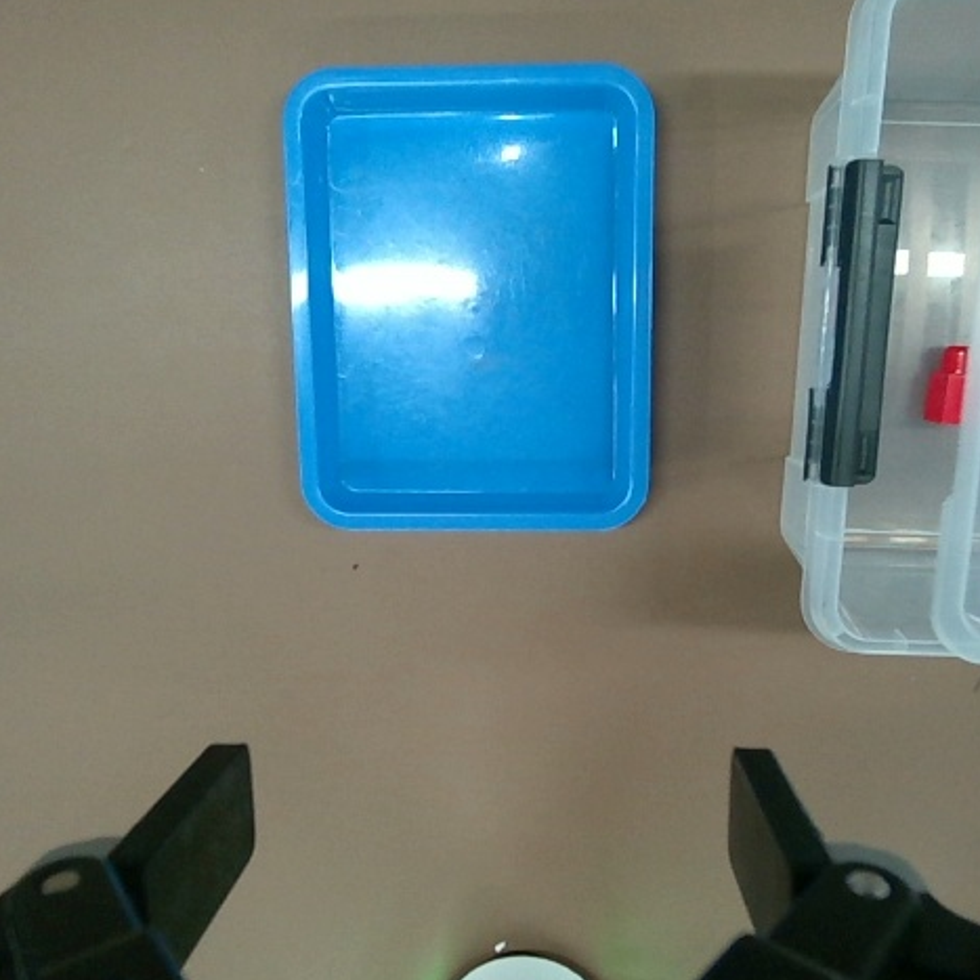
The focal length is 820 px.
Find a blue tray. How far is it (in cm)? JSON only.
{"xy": [473, 202], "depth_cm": 60.7}
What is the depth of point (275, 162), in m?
0.61
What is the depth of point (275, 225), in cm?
61.4
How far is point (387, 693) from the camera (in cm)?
68.1
